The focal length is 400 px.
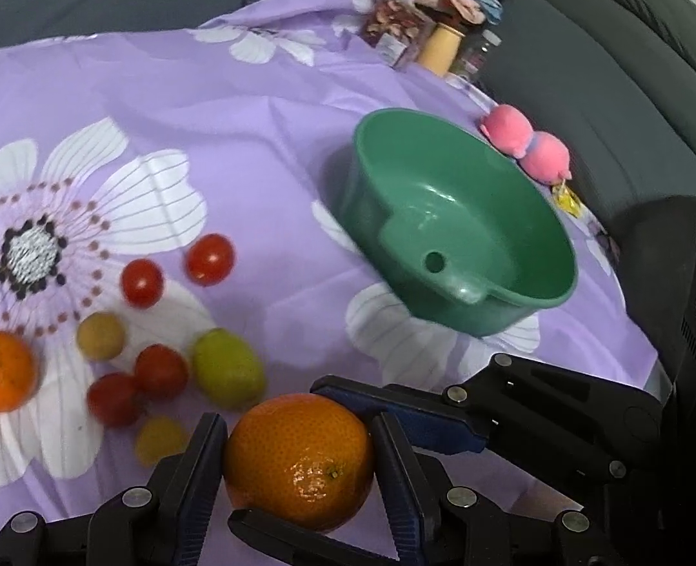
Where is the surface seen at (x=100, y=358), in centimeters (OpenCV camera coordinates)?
(-12.6, 3.7, 17.3)

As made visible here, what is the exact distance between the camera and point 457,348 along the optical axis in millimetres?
239

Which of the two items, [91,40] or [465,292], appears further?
[91,40]

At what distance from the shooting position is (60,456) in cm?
13.8

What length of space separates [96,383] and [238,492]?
110 mm

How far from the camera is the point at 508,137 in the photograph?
0.591 metres

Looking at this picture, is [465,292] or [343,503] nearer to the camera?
[343,503]

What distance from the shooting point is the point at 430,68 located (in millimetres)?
719

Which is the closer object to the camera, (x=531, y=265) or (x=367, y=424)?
(x=367, y=424)

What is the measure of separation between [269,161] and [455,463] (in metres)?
0.236

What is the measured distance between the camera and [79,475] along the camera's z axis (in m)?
0.137

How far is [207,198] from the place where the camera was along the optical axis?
0.251 metres

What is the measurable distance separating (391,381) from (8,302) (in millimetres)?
227

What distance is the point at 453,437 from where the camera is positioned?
0.116m

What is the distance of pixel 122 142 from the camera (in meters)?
0.235

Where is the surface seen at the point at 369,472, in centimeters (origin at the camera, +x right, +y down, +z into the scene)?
(0.7, 5.3, 10.3)

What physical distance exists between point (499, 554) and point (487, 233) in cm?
35.1

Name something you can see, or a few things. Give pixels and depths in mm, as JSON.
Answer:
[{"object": "large orange", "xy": [297, 470], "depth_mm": 92}, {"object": "tan round fruit", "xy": [100, 335], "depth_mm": 170}, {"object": "green fruit", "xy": [229, 366], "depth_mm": 178}, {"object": "pink plush toy", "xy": [547, 159], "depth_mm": 595}, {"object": "green bowl", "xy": [466, 186], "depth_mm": 372}]
